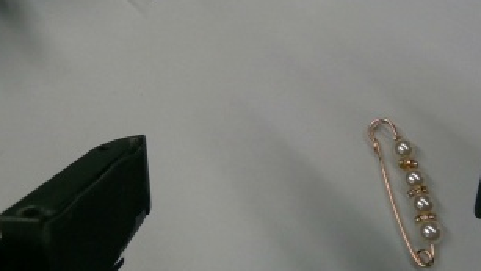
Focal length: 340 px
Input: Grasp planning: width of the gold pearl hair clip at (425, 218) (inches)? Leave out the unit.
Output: 0.7
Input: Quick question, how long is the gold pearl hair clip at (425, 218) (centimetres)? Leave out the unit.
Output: 7.4
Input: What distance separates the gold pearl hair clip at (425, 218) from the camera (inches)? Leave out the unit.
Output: 6.2
